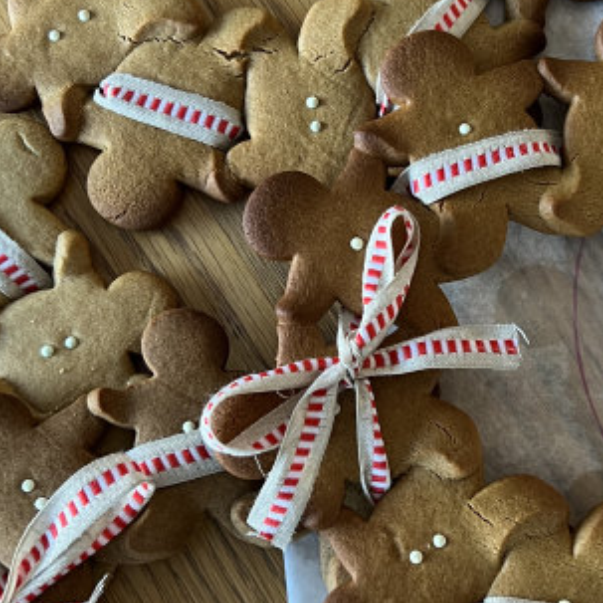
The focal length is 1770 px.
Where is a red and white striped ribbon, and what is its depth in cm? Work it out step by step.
Pixel: (349, 375)
Endpoints: (249, 522), (416, 227)
Size in the image = √((416 − 249)² + (522 − 227)²) = 339 px
Real size ≈ 10.8 cm
Distance from the camera = focal length × real size ÷ size in the image = 1770 × 10.8 ÷ 339 = 56.4 cm
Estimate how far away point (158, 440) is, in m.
0.58
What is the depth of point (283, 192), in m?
0.58
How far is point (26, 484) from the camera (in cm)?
57.5
